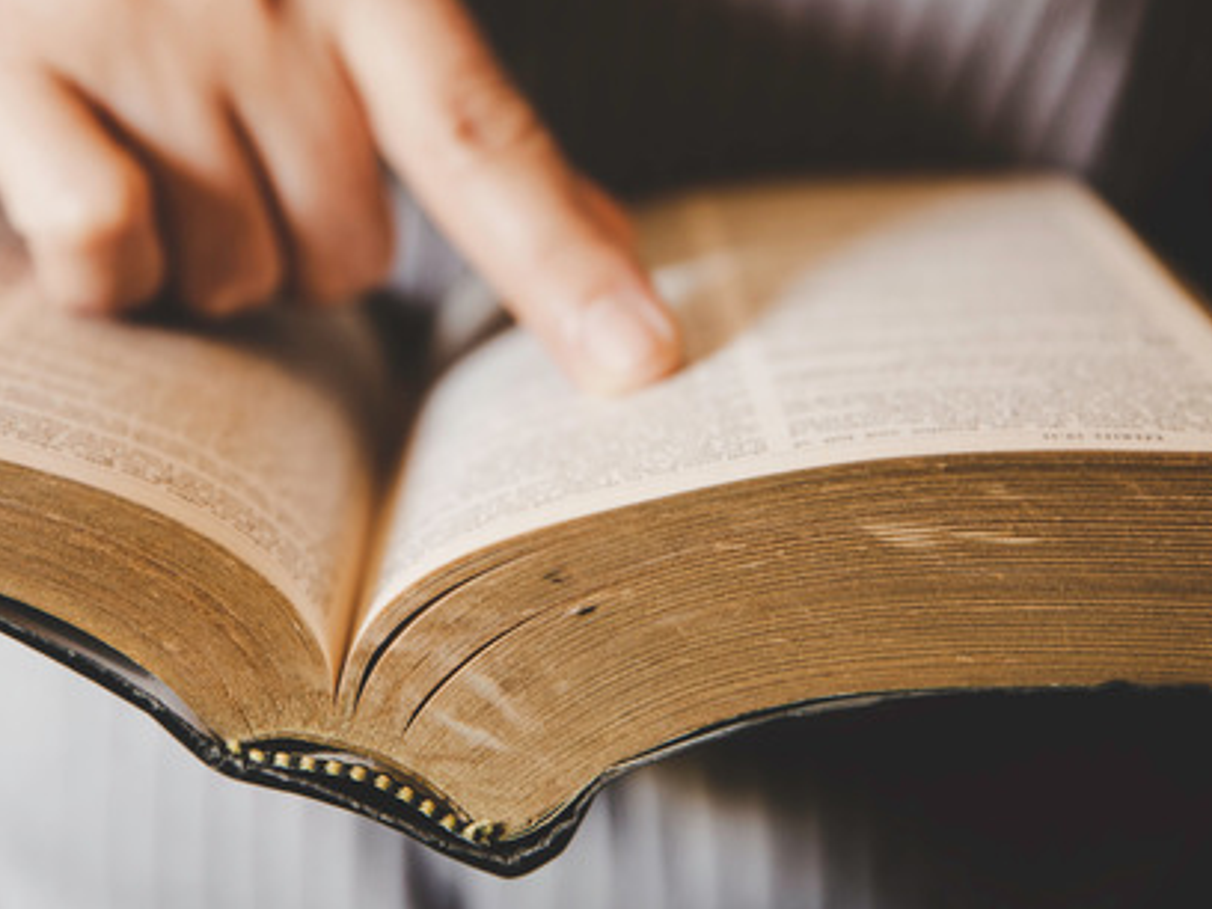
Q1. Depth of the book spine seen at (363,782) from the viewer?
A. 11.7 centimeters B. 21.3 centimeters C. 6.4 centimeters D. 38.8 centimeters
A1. B

